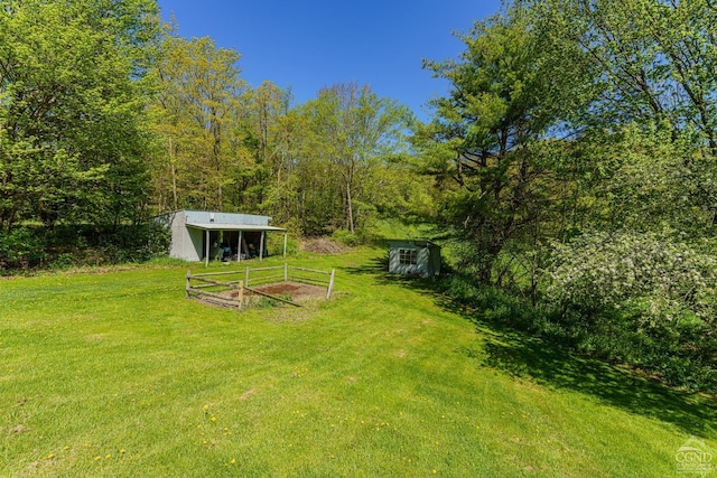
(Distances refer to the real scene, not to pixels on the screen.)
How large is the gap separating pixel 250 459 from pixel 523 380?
19.8 feet

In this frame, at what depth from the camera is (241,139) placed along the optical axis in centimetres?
2717

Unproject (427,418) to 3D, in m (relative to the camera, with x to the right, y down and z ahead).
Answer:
(1.12, 2.92, 4.94)

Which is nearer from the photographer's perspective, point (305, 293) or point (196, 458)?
point (196, 458)

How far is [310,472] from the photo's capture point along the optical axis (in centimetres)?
359

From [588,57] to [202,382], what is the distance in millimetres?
13039

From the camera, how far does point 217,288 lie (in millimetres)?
12414

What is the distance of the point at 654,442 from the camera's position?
4922 mm

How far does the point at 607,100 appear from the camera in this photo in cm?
904

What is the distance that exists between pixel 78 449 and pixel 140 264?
14.9 m

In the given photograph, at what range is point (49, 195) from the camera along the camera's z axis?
1362 centimetres

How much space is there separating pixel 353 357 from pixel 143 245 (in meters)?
17.2

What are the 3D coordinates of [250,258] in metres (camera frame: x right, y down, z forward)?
(-7.66, 1.35, 21.50)

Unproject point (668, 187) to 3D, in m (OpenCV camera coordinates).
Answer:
(6.63, -1.10, 6.50)

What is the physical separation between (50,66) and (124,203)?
7.44m

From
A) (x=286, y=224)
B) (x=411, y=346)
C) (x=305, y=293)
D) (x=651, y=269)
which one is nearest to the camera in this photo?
(x=651, y=269)

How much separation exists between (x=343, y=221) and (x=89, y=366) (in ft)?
93.8

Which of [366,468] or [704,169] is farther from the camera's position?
[704,169]

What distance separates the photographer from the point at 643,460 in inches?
174

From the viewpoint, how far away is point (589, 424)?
5246mm

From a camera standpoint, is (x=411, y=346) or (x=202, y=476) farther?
(x=411, y=346)

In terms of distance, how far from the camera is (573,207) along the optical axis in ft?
37.0

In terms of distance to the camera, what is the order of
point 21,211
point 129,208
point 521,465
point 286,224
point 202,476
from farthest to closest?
1. point 286,224
2. point 129,208
3. point 21,211
4. point 521,465
5. point 202,476
